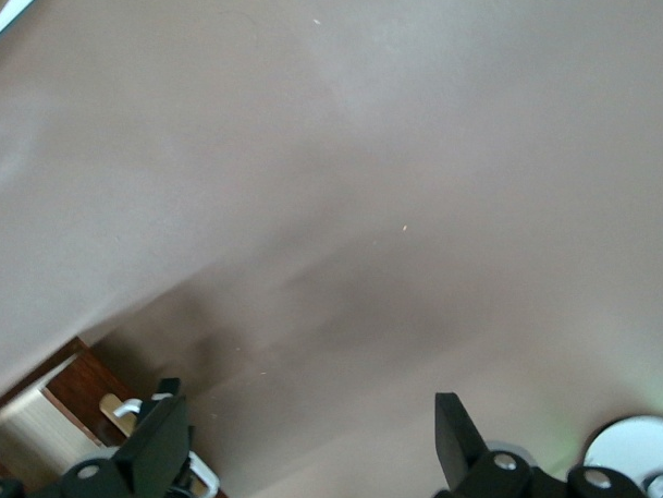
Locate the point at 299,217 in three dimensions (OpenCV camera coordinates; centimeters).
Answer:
(-4.2, -4.2, 56.9)

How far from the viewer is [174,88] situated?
52.6 cm

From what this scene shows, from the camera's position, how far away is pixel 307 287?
23.71 inches

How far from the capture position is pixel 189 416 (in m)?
0.695

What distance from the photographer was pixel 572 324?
59.2cm

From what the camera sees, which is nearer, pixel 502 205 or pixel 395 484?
pixel 502 205

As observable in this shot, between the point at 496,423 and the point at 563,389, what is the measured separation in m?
0.114

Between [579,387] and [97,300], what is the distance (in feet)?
2.422

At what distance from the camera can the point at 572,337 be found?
0.599 meters

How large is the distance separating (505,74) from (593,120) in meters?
0.124

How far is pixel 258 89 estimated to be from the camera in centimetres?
51.9

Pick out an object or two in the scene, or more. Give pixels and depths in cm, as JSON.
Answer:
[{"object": "drawer", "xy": [85, 397], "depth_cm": 49.0}]

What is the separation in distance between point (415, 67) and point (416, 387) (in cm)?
45.5

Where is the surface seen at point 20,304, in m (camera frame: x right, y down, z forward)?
(-0.474, 0.085, 0.645)

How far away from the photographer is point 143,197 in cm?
57.6

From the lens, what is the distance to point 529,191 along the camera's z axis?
53.4cm

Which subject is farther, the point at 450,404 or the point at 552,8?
the point at 552,8

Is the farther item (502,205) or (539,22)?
(502,205)
